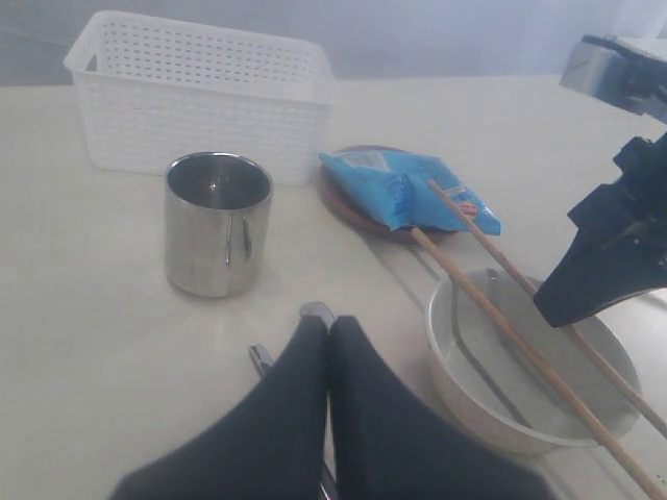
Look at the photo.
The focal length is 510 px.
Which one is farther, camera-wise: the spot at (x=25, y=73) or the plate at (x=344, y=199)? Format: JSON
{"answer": "spot at (x=25, y=73)"}
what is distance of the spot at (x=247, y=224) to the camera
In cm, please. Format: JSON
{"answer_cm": 32.2}
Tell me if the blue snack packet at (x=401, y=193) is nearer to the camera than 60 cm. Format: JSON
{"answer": true}
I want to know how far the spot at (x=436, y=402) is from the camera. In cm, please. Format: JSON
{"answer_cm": 32.5}
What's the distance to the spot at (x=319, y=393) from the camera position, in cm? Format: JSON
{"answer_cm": 8.1}
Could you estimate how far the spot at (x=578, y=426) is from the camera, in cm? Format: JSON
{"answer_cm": 31.0}
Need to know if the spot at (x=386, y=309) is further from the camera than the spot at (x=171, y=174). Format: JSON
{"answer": true}
